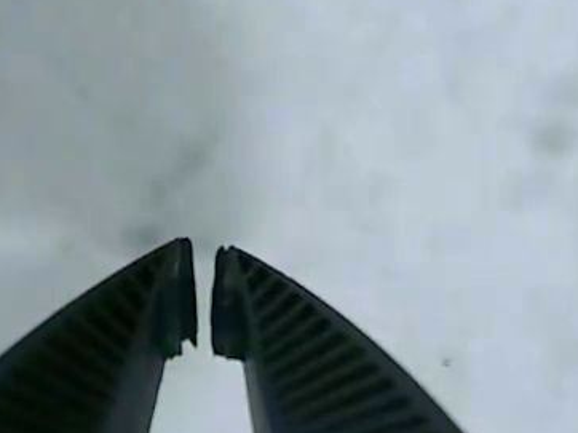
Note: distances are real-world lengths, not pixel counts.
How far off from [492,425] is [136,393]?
3.06 inches

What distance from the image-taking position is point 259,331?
10.5 centimetres

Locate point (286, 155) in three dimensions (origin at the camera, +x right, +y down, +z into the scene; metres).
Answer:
(0.000, -0.010, 0.120)

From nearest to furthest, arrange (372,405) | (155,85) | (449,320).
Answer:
(372,405), (155,85), (449,320)

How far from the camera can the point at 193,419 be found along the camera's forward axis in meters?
0.143

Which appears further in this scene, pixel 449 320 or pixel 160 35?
pixel 449 320

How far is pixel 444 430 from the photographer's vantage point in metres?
0.090

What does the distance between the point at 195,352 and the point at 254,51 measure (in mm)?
58

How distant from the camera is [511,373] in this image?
0.142m

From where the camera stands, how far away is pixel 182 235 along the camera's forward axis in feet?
0.412

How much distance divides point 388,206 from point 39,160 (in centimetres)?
6.0

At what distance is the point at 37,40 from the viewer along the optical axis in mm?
109

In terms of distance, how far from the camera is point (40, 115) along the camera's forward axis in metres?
0.115

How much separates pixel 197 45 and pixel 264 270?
1.48 inches

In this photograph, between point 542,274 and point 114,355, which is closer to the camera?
point 114,355

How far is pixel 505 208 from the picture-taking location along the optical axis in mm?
127

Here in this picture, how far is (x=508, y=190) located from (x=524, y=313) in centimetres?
2.5

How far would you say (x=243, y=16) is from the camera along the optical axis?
0.361 feet

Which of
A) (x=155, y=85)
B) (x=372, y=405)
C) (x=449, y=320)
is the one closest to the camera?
(x=372, y=405)

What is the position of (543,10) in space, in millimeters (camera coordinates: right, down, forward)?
(39, -32, 113)

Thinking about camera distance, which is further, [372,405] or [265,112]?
[265,112]

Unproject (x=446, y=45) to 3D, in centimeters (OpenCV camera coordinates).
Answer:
(2.5, -2.7, 11.4)

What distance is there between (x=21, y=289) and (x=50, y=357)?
0.116 ft
